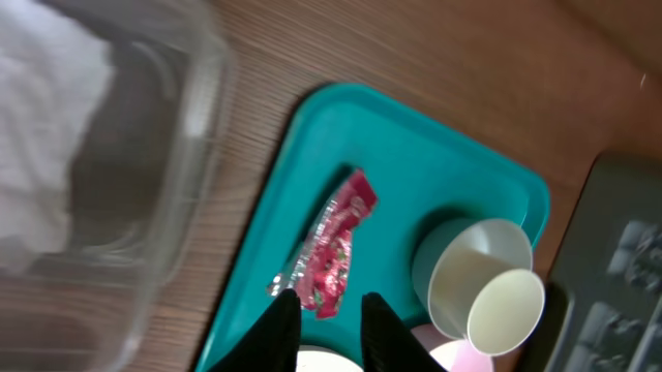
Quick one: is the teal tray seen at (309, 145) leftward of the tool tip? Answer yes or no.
Yes
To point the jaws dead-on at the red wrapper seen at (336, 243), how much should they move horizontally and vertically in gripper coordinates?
4 millimeters right and 93 millimeters down
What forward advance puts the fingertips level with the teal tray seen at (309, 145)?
190 millimeters
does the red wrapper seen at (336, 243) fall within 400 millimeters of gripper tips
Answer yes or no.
Yes
